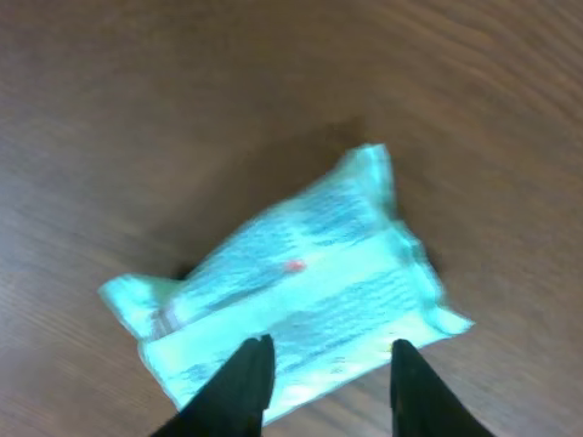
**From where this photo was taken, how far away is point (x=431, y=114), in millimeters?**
Estimated at 164 mm.

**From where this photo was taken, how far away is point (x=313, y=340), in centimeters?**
The depth is 15 cm.

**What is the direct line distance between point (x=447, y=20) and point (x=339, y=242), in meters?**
0.11 m or so.

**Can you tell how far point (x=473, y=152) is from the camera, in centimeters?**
It's 16 cm away.

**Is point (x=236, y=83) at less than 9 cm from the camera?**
no

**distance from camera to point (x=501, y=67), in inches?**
I'd estimate 6 in.

